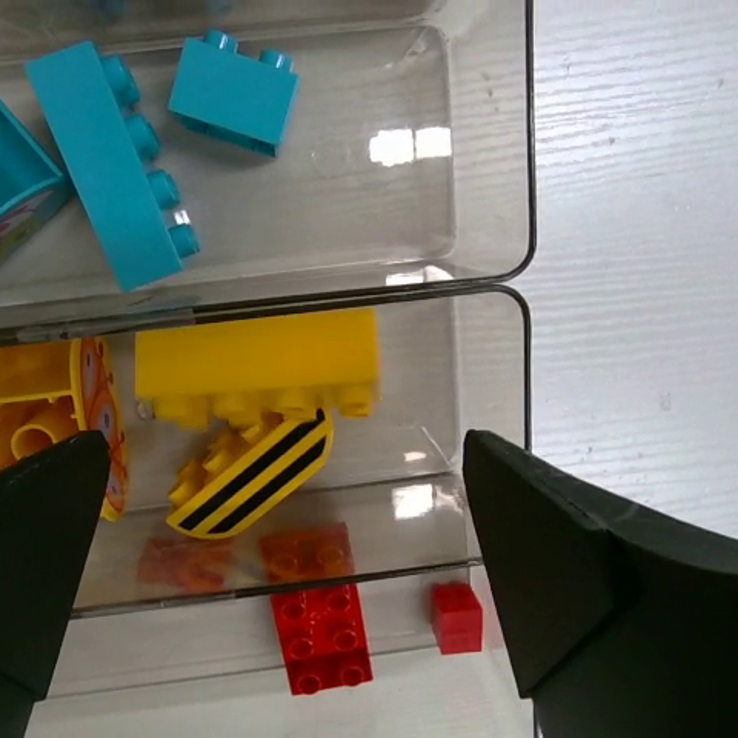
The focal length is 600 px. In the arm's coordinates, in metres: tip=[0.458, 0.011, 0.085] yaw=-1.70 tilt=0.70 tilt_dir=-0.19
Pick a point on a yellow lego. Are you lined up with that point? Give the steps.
Yellow lego: pixel (288, 365)
Spot straight below the gripper: (279, 416)
Offset right in the image ≈ 0.003 m
Offset up in the image ≈ 0.017 m
Image right, in the arm's axes = (cos(yaw), sin(yaw)) = (cos(-1.70), sin(-1.70)) = (-0.129, -0.992)
Image up, in the arm's axes = (-sin(yaw), cos(yaw)) = (0.992, -0.129)
Move = offset right * image right + offset up * image up = 0.003 * (-0.129, -0.992) + 0.017 * (0.992, -0.129) = (0.016, -0.005) m
New position = tip + move = (0.458, 0.011) + (0.016, -0.005) = (0.474, 0.006) m
Distance to move = sqrt(0.016^2 + (-0.005)^2) = 0.017 m
Lined up (within 0.02 m)? 0.017 < 0.02, so yes
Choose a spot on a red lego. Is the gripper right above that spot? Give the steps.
Red lego: pixel (458, 618)
Spot straight below the gripper: (279, 416)
Offset right in the image ≈ 0.066 m
Offset up in the image ≈ -0.087 m
Image right, in the arm's axes = (cos(yaw), sin(yaw)) = (cos(-1.70), sin(-1.70)) = (-0.129, -0.992)
Image up, in the arm's axes = (-sin(yaw), cos(yaw)) = (0.992, -0.129)
Move = offset right * image right + offset up * image up = 0.066 * (-0.129, -0.992) + (-0.087) * (0.992, -0.129) = (-0.095, -0.054) m
New position = tip + move = (0.458, 0.011) + (-0.095, -0.054) = (0.363, -0.043) m
Distance to move = sqrt((-0.095)^2 + (-0.054)^2) = 0.109 m
Lined up (within 0.02 m)? 0.109 >= 0.02, so no
